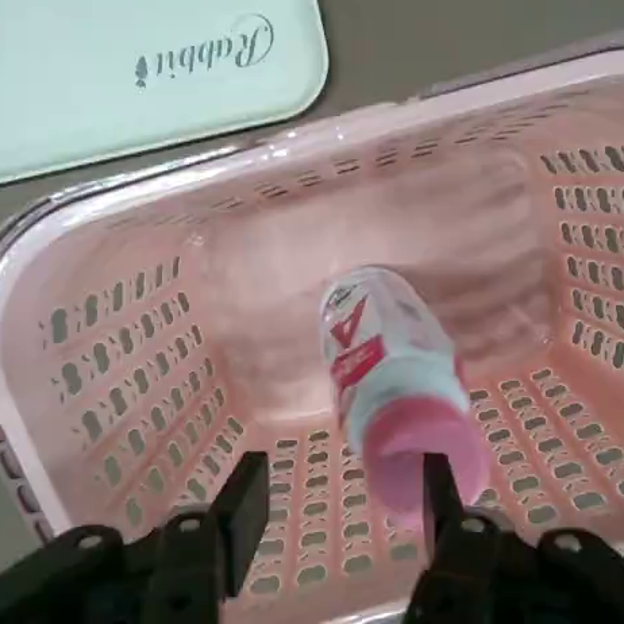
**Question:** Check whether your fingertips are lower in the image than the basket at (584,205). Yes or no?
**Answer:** Yes.

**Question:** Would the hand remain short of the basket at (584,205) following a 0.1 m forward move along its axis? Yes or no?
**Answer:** Yes

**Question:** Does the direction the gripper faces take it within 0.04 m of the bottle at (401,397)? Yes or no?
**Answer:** Yes

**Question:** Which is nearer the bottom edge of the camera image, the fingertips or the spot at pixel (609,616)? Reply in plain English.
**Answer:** The spot at pixel (609,616) is nearer the bottom of the camera image than the fingertips.

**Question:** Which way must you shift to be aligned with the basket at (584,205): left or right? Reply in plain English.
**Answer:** To line up with the basket at (584,205), the gripper must shift right.

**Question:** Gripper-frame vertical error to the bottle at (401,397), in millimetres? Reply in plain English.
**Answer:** The up/down offset of the bottle at (401,397) from the tool axis, in the tool frame, is 21 mm up.

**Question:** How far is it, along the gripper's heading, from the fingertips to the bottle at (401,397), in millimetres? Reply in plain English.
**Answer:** Along the tool axis, the bottle at (401,397) sits beyond the tool tip by 13 mm.

